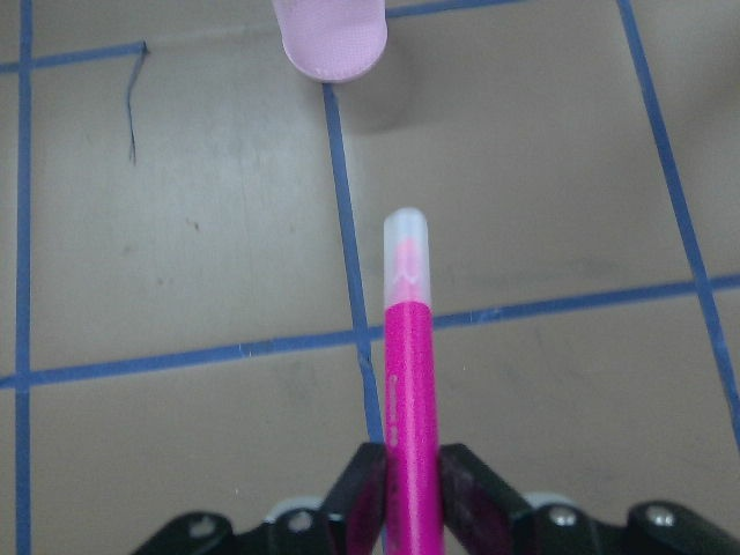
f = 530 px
> Depth to the spot at pixel [476, 398], please. Roughly is fine.
36 centimeters
> How far off is the spot at pixel [352, 51] from whoever took this picture? Roughly is fine.
38 centimeters
> I need to know: is the spot at pixel [2, 149] nearer the camera than the spot at pixel [724, 485] is? (yes/no)
no
> What is the distance between the camera and the spot at pixel [131, 79]? Roughly is fine.
42 centimeters
> Estimate the camera's range to the spot at pixel [468, 72]. Roughly is fine.
41 centimeters
